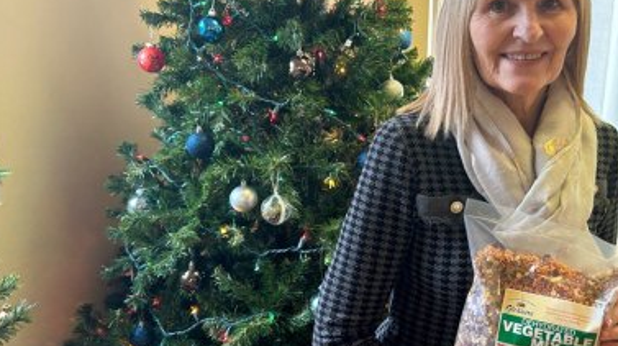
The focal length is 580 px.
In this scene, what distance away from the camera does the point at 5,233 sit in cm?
154

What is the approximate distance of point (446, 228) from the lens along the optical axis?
2.69 feet

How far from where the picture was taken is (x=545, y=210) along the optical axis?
30.5 inches

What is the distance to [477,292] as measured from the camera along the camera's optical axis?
29.3 inches

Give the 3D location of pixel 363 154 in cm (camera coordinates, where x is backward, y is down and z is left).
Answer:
(-141, -4, -13)

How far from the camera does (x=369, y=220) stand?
0.82 meters

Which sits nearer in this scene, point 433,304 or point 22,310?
point 433,304

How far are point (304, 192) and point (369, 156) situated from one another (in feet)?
1.82

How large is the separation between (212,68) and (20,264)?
0.74 m

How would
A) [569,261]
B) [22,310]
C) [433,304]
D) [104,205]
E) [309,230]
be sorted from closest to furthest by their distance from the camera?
[569,261]
[433,304]
[22,310]
[309,230]
[104,205]

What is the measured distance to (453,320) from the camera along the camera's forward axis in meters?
0.84

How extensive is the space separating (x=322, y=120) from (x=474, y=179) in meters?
0.62

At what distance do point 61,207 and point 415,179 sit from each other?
1250 mm

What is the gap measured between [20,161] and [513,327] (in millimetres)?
1340

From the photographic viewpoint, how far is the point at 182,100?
4.75ft

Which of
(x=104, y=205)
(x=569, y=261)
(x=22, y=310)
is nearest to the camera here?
(x=569, y=261)

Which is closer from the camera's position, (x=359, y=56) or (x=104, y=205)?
(x=359, y=56)

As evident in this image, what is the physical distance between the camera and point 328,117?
1391 millimetres

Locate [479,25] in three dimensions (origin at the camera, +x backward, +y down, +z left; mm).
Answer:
(-797, -206, -237)

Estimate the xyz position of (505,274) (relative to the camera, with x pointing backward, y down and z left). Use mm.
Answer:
(-723, 130, -251)

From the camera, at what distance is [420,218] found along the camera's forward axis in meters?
0.83

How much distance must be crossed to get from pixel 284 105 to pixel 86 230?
0.82m

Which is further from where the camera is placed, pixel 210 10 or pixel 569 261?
pixel 210 10
